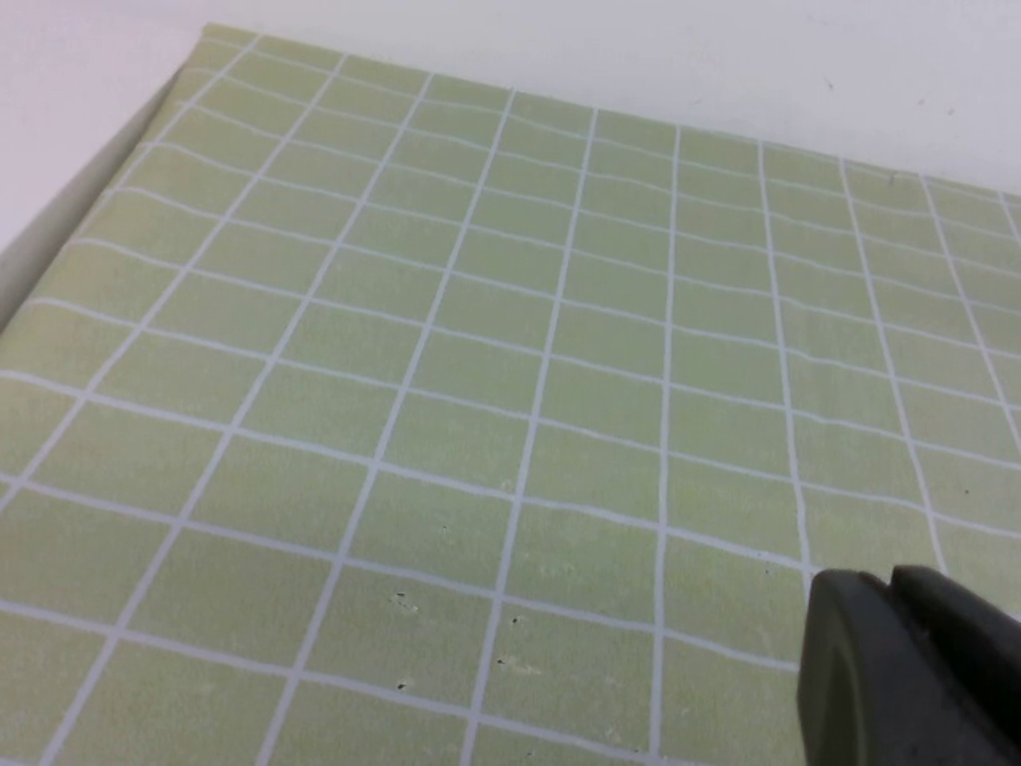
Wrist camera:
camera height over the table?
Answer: 241 mm
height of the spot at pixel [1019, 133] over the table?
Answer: 32 mm
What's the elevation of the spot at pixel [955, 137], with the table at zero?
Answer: 22 mm
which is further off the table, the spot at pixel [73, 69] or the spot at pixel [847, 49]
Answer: the spot at pixel [847, 49]
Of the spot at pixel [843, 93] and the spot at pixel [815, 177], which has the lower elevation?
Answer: the spot at pixel [815, 177]
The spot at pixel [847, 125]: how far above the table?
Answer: 16 mm
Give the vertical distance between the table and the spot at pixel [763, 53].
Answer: 48 mm
